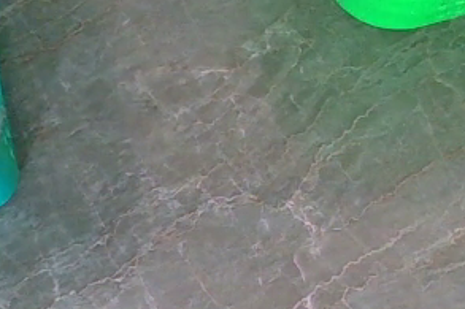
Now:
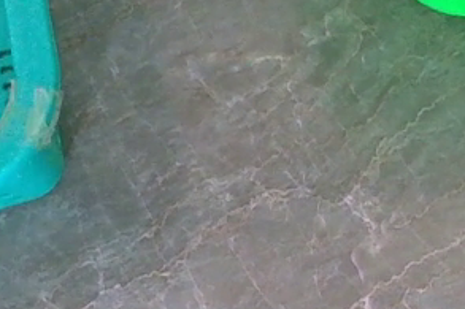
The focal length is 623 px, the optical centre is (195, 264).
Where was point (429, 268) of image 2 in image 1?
[366, 268]
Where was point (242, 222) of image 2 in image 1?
[189, 228]
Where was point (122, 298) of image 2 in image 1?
[77, 304]
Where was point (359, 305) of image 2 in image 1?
[301, 304]
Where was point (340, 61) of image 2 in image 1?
[280, 72]
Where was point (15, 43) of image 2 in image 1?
out of view
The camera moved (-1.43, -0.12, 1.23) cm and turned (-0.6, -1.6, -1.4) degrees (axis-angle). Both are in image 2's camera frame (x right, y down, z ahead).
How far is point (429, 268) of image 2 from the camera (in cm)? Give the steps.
Same point in image 1: (366, 268)
Lens distortion: small
Without the rotation = (366, 268) rotated by (0.6, 1.6, 1.4) degrees = (385, 266)
Disparity in x = 385 − 429 = -44 px
Pixels from centre = 385 − 195 = 190 px
Depth = (focal length × move right − pixels from centre × move ahead) ÷ disparity = (623 × (-1.43) − 190 × 1.23) ÷ (-44) = (-890.89 − 233.7) ÷ (-44) = -1124.59 ÷ (-44) = 25.6 cm
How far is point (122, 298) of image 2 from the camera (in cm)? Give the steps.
Same point in image 1: (77, 304)
Lens distortion: small
Without the rotation = (77, 304) rotated by (0.6, 1.6, 1.4) degrees = (94, 295)
Disparity in x = 94 − 122 = -28 px
Pixels from centre = 94 − 195 = -101 px
Depth = (focal length × move right − pixels from centre × move ahead) ÷ disparity = (623 × (-1.43) − (-101) × 1.23) ÷ (-28) = (-890.89 − (-124.23)) ÷ (-28) = -766.66 ÷ (-28) = 27.4 cm
